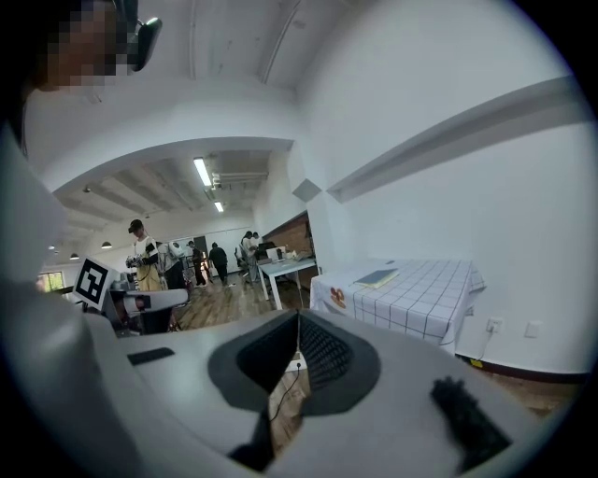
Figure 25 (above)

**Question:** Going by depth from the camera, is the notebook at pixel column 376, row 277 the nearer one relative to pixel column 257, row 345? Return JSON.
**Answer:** {"estimate": false}

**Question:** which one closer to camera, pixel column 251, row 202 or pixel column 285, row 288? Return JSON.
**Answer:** {"estimate": "pixel column 285, row 288"}

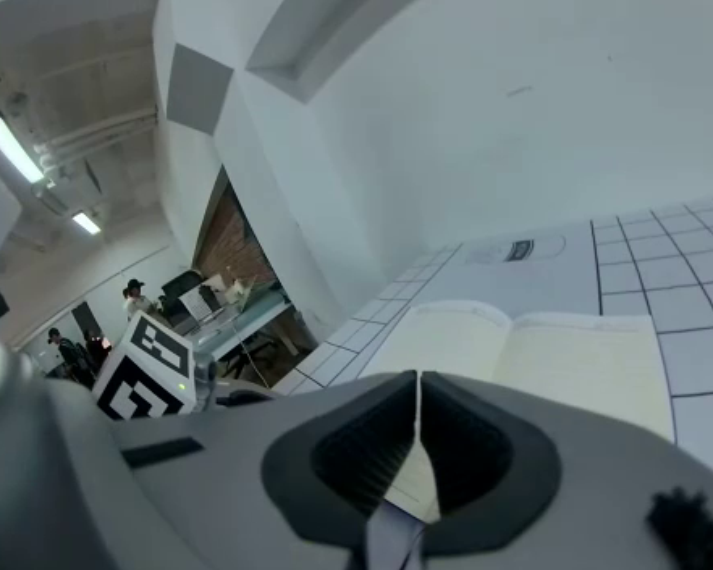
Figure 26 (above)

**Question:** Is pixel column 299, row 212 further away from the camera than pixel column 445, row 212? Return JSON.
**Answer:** {"estimate": true}

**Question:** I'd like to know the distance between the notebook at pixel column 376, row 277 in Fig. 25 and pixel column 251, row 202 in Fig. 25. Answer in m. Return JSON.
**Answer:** {"estimate_m": 5.84}

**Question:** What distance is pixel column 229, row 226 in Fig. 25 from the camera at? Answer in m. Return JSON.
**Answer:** {"estimate_m": 5.56}

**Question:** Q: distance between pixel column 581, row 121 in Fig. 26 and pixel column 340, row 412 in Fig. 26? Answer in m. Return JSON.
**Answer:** {"estimate_m": 0.52}

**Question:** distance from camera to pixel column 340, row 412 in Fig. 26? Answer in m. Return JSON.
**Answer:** {"estimate_m": 0.07}

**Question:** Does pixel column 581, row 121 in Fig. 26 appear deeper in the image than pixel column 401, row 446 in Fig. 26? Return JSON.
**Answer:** {"estimate": true}

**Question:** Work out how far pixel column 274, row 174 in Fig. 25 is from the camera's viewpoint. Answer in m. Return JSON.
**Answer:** {"estimate_m": 2.88}

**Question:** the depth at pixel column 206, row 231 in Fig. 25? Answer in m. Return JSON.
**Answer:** {"estimate_m": 5.23}

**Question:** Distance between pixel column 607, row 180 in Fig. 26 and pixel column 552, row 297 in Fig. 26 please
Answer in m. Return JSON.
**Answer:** {"estimate_m": 0.29}

